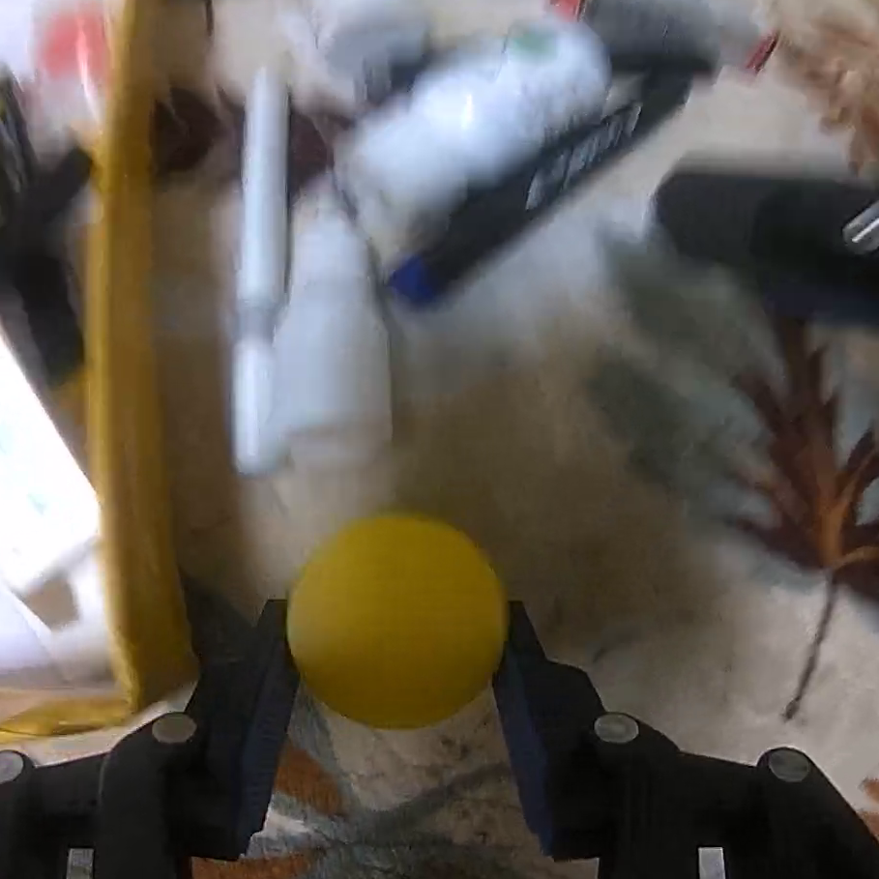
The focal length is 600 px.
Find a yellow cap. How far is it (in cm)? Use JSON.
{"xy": [396, 610], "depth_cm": 10.0}
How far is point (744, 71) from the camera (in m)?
0.184
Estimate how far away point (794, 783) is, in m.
0.060
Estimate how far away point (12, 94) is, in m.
0.138
